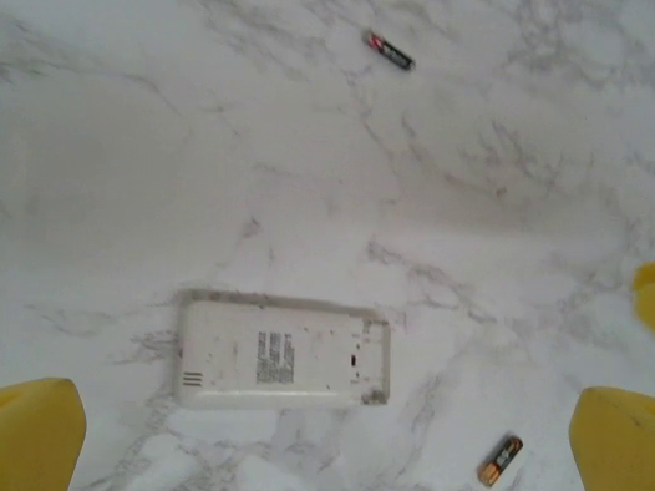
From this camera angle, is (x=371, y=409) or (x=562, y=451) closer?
(x=371, y=409)

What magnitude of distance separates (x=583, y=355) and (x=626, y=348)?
0.234 feet

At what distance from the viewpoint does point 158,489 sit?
0.740ft

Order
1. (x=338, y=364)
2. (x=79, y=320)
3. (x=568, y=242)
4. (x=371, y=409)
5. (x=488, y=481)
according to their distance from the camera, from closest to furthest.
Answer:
1. (x=79, y=320)
2. (x=338, y=364)
3. (x=371, y=409)
4. (x=488, y=481)
5. (x=568, y=242)

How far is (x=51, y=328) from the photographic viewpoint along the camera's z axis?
0.711ft

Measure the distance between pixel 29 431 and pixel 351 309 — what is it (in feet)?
0.764

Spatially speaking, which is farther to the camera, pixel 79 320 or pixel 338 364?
pixel 338 364

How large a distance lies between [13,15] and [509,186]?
356 mm

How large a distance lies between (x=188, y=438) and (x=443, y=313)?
189mm

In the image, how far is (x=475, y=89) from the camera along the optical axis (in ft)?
1.345

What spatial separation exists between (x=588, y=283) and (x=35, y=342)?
43.1 cm

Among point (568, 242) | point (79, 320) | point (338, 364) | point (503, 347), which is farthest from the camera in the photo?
point (568, 242)

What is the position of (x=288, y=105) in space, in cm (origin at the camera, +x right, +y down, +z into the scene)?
(-2.5, -8.8, 30.8)

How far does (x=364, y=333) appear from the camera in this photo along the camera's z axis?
0.944ft

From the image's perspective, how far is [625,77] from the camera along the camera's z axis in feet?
1.834

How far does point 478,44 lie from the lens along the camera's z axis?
0.425 metres

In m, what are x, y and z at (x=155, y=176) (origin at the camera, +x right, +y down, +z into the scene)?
(-0.090, -0.036, 0.256)

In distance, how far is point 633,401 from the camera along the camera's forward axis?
0.082 metres

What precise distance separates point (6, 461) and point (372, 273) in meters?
0.256

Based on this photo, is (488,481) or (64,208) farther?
(488,481)

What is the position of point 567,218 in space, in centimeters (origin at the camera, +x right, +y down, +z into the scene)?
(21.7, -2.4, 44.2)

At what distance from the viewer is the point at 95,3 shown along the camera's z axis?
0.845 feet

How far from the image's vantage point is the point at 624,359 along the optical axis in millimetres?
446
